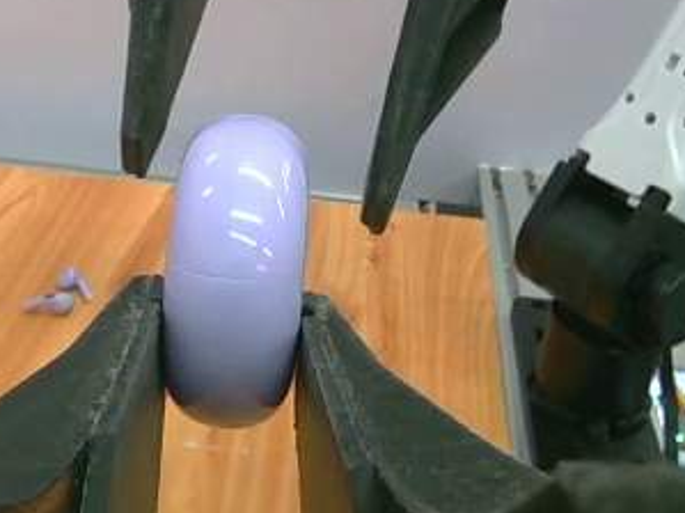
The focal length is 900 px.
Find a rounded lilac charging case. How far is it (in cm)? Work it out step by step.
Location: (237, 232)
Edge pixels: (221, 425), (249, 117)
Size in pixels = √((249 - 221)² + (425 - 117)²) = 309 px
Physical size ≈ 4.5 cm
Depth = focal length · physical size / size in pixels = 900 · 4.5 / 309 = 13.1 cm
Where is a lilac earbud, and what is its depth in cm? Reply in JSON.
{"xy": [60, 301], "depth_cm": 59.8}
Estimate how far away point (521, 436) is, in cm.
51.0
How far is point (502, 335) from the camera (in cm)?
59.1
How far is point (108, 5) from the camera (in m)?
0.796
